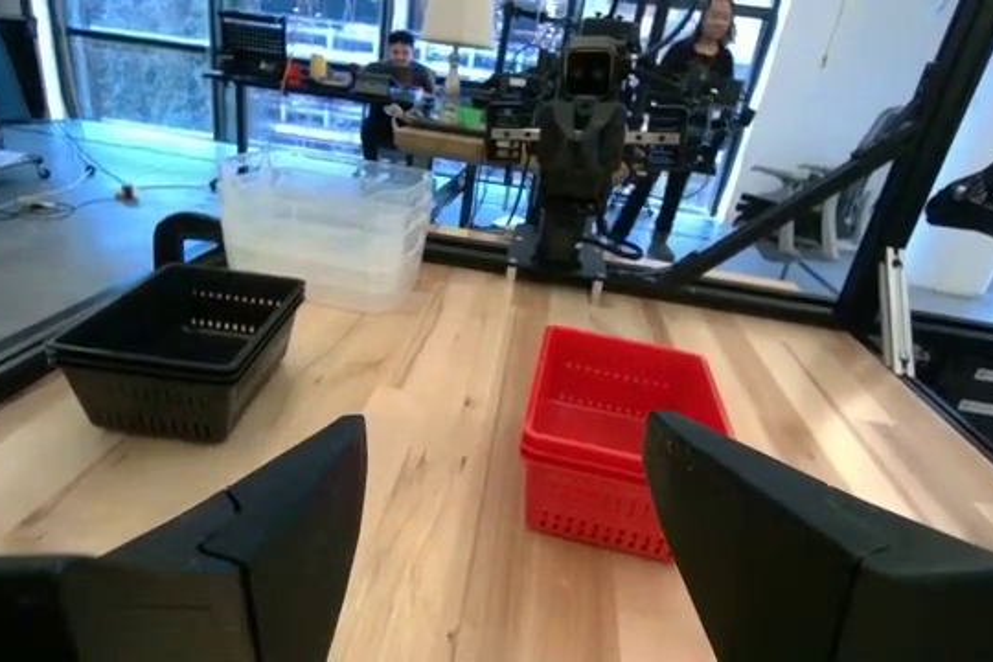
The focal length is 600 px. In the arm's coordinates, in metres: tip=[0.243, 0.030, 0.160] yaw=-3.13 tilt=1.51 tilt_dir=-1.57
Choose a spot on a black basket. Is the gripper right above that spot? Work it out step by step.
Black basket: at (190, 368)
Where the gripper would land: below the picture
Gap right in the picture ≈ -0.148 m
Gap up in the picture ≈ 0.222 m
Picture right, in the arm's axes = (cos(yaw), sin(yaw)) = (cos(-3.13), sin(-3.13)) = (-1.000, -0.012)
Picture up, in the arm's axes = (-sin(yaw), cos(yaw)) = (0.012, -1.000)
Move = gap right × picture right + gap up × picture up = -0.148 × (-1.000, -0.012) + 0.222 × (0.012, -1.000) = (0.151, -0.220) m
Target = tip + move = (0.243, 0.030) + (0.151, -0.220) = (0.394, -0.190) m
Distance to move = √(0.151² + (-0.220)²) = 0.267 m
Lined up (within 0.02 m)? 0.267 ≥ 0.02, so no
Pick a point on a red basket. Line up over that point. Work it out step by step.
Red basket: at (611, 379)
Where the gripper would land: below the picture
Gap right in the picture ≈ 0.127 m
Gap up in the picture ≈ 0.301 m
Picture right, in the arm's axes = (cos(yaw), sin(yaw)) = (cos(-3.13), sin(-3.13)) = (-1.000, -0.012)
Picture up, in the arm's axes = (-sin(yaw), cos(yaw)) = (0.012, -1.000)
Move = gap right × picture right + gap up × picture up = 0.127 × (-1.000, -0.012) + 0.301 × (0.012, -1.000) = (-0.123, -0.303) m
Target = tip + move = (0.243, 0.030) + (-0.123, -0.303) = (0.120, -0.273) m
Distance to move = √((-0.123)² + (-0.303)²) = 0.327 m
Lined up already (within 0.02 m)? 0.327 ≥ 0.02, so no
